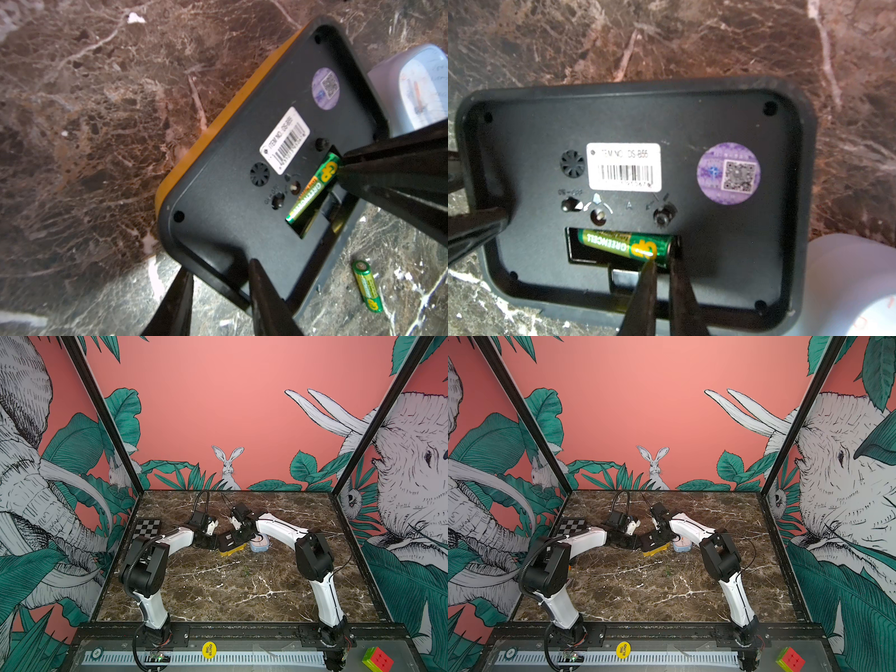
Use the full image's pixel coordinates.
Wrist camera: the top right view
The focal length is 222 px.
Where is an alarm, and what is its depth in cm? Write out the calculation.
Position in the image: (655, 177)
Edges: (469, 205), (809, 205)
Size in pixels = 809 − 469 = 340 px
True size ≈ 14.7 cm
Depth = focal length × true size / size in pixels = 222 × 14.7 / 340 = 9.6 cm
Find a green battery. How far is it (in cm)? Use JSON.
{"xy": [625, 244], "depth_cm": 9.8}
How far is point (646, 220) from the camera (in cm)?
9.5
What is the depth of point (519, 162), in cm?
10.2
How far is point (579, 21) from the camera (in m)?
0.122
